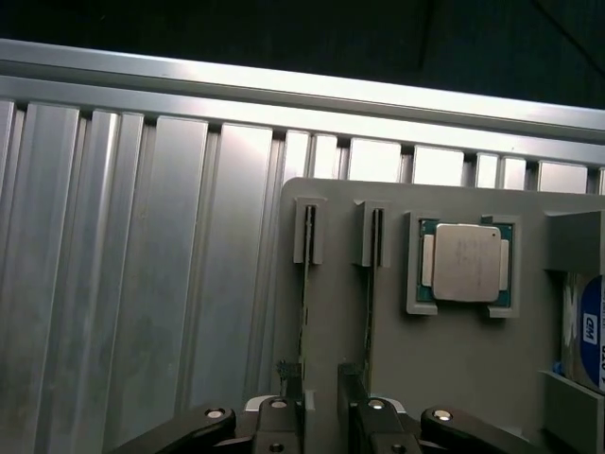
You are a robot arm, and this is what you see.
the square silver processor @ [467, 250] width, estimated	4 cm.
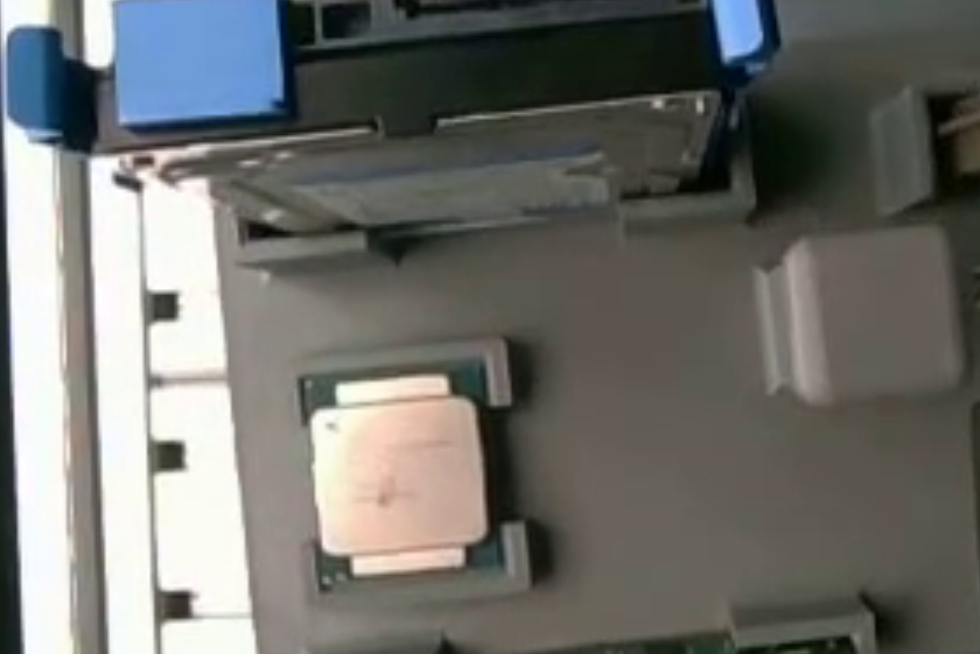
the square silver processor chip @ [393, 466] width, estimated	4 cm.
